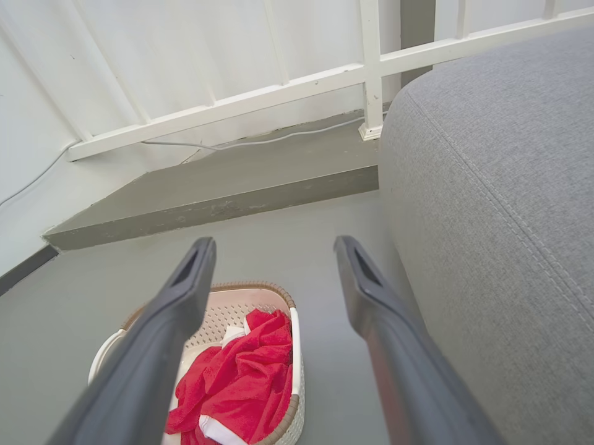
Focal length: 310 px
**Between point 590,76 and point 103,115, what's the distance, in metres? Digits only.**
1.024

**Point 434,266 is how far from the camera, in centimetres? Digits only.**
32.8

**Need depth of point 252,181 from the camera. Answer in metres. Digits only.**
0.803

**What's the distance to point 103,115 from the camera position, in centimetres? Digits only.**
83.9

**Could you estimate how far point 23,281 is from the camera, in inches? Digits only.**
32.1

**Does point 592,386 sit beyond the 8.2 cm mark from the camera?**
yes

